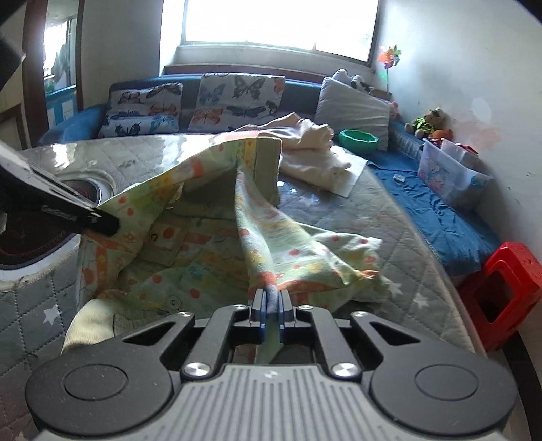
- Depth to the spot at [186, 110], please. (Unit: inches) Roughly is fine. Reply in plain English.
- The spot at [186, 110] appears at a camera distance of 65 in.
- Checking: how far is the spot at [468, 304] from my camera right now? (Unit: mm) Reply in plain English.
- In this image, the depth of the spot at [468, 304] is roughly 861 mm.
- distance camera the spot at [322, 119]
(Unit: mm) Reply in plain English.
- The estimated depth of the spot at [322, 119] from the camera is 1696 mm.
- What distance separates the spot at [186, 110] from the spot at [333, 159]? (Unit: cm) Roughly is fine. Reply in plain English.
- The segment joining the spot at [186, 110] and the spot at [333, 159] has a length of 162 cm.
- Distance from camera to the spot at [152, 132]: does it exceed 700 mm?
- yes
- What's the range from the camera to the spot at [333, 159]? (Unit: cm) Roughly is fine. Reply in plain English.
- From the lens, the spot at [333, 159] is about 44 cm away.
